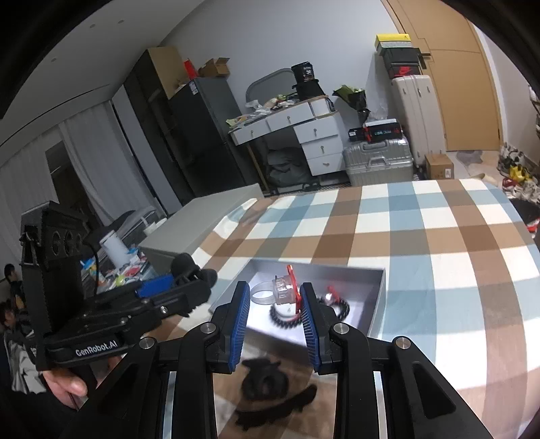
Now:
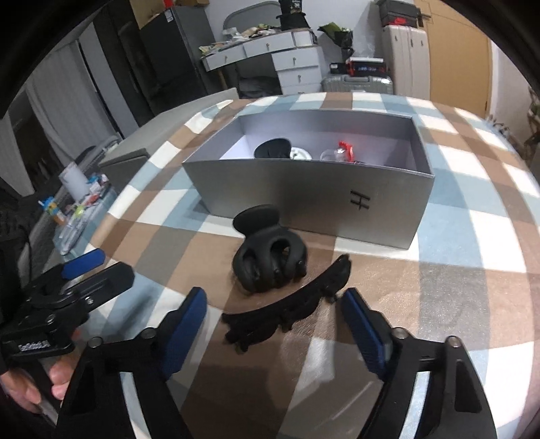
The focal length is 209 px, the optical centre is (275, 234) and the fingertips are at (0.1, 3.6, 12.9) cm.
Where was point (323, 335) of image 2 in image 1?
[293, 428]
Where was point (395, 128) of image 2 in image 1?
[370, 278]
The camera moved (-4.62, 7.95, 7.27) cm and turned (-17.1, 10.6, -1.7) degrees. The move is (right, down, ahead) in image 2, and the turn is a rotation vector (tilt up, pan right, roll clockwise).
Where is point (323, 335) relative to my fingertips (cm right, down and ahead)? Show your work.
Match in image 1: (293, 428)
Lens distortion: large, but it mostly cancels out here
Without the rotation = (293, 428) rotated by (17.1, -10.6, 1.7) degrees = (250, 335)
Disparity in x = 250 - 323 = -73 px
Pixels from centre = 250 - 275 = -25 px
Depth = (focal length · move right - pixels from centre · move ahead) / disparity = (209 · (-4.62) - (-25) · 7.27) / (-73) = (-965.58 - (-181.75)) / (-73) = -783.83 / (-73) = 10.7 cm
Right of the camera ≈ 2.8 cm
Down from the camera ≈ 5.8 cm
Offset = (right, down, depth) - fingertips = (2.8, 5.8, 10.7) - (0.1, 3.6, 12.9) = (2.7, 2.2, -2.2) cm
Between the fingers? maybe
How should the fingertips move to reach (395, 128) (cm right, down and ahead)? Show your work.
Match in image 1: (370, 278)
Lens distortion: too large to triangulate
Estimated depth ≈ 14.6 cm
Right of the camera ≈ 10.8 cm
Down from the camera ≈ -9.4 cm
Offset = (right, down, depth) - fingertips = (10.8, -9.4, 14.6) - (0.1, 3.6, 12.9) = (10.7, -13.0, 1.7) cm
Between the fingers? no
